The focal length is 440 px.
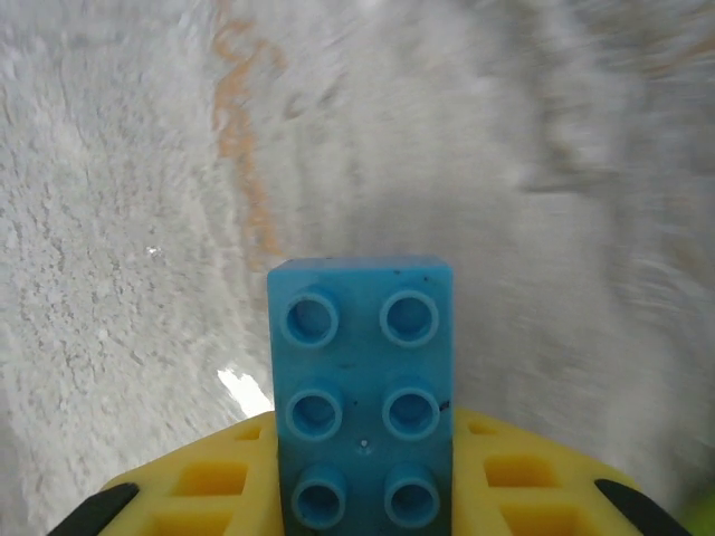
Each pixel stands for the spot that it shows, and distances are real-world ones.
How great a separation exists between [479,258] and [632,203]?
0.131 feet

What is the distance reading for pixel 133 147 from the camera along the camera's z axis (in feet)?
0.39

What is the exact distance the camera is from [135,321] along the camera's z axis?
0.12m

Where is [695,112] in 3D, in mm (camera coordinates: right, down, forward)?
(82, -38, 105)

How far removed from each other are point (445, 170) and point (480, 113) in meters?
0.02

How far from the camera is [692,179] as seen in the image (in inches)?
4.18

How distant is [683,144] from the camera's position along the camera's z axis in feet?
0.35

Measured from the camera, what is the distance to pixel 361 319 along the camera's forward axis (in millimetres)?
74

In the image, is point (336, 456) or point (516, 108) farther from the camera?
point (516, 108)

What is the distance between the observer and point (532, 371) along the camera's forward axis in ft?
0.37

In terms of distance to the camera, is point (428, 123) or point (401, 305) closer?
point (401, 305)

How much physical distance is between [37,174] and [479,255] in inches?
4.92

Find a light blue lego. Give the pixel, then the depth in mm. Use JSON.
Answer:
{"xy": [362, 380], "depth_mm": 74}

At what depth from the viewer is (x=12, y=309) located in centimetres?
12.6

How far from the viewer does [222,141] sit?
0.12 m

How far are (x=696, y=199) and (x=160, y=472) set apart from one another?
5.11 inches

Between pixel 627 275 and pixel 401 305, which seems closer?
pixel 401 305

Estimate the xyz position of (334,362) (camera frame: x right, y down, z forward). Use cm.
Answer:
(-0.4, 1.6, 7.4)
